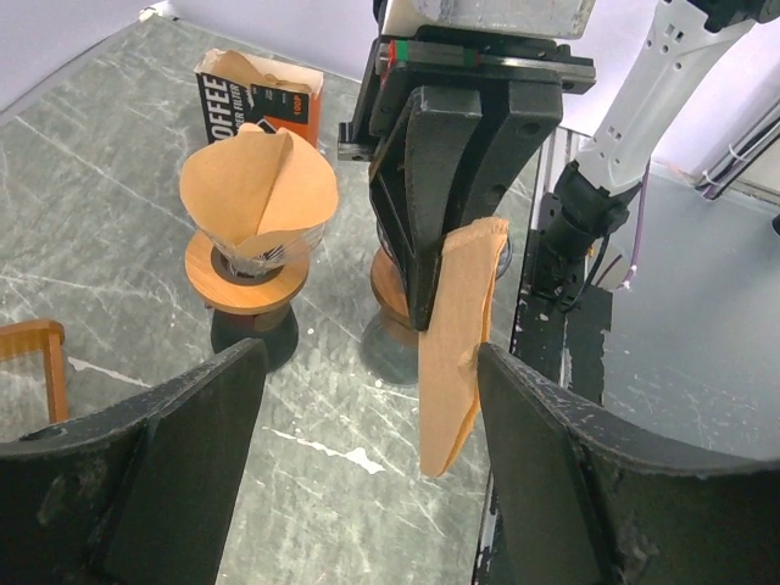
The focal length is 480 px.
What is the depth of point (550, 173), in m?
0.764
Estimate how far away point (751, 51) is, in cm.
67.6
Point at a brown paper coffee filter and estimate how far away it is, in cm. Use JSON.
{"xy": [226, 185], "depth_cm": 34.1}
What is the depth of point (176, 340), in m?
0.496
